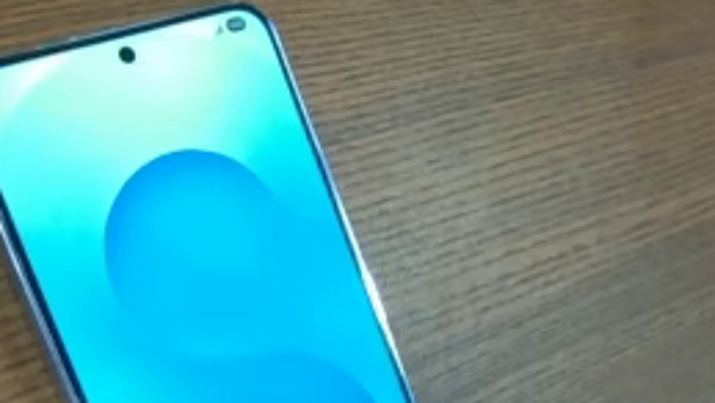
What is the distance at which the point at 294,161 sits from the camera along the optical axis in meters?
0.19

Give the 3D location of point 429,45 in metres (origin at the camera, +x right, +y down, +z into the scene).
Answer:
(0.018, -0.039, 0.234)

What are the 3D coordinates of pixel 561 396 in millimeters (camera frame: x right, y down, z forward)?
(54, 52, 239)

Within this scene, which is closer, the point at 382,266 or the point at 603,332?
the point at 382,266

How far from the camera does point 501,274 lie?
0.23 meters

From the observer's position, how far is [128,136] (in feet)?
0.56

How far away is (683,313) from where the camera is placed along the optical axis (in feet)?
0.91

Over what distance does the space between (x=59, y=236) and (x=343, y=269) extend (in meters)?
0.06

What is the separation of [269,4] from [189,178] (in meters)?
0.05

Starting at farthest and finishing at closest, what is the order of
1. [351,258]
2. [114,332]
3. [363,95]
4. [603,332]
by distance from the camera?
[603,332] → [363,95] → [351,258] → [114,332]

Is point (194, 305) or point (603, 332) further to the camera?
point (603, 332)

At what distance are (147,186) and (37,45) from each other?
35mm

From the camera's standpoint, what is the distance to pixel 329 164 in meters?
0.21

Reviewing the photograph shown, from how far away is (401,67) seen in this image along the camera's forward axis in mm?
227

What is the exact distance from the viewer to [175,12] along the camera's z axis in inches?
7.58

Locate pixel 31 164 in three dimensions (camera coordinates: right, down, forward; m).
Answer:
(-0.059, -0.007, 0.160)

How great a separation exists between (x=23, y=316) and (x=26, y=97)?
4.0 centimetres

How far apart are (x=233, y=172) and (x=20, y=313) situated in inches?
1.98

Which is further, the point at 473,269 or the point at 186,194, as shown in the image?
the point at 473,269

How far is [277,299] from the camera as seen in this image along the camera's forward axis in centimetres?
18.3

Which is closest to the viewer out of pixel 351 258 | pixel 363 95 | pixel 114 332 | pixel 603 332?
pixel 114 332

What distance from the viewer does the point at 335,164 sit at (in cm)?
21.0

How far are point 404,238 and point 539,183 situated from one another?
52mm
